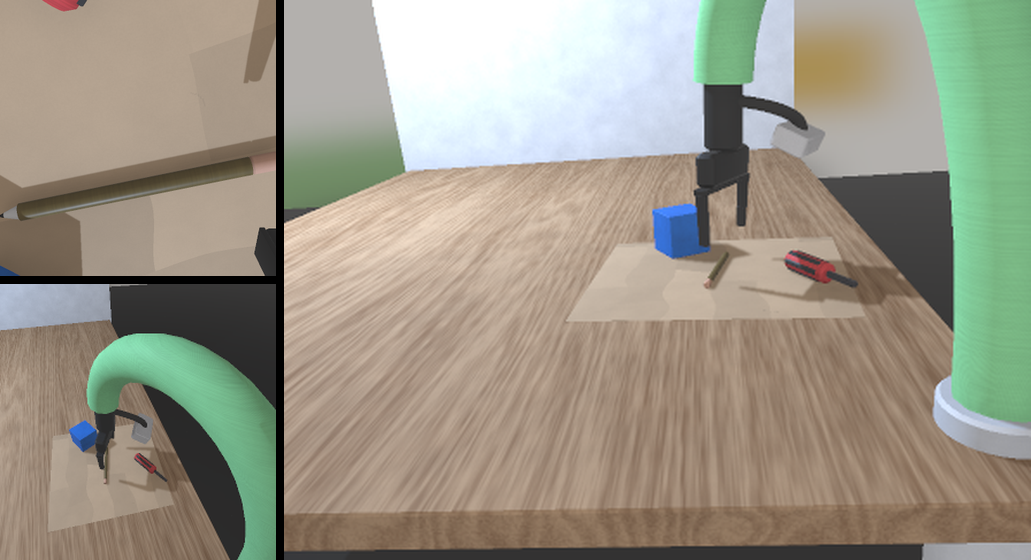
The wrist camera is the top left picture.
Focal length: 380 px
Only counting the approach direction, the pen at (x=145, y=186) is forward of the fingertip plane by 0.04 m.
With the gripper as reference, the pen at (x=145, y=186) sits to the right.
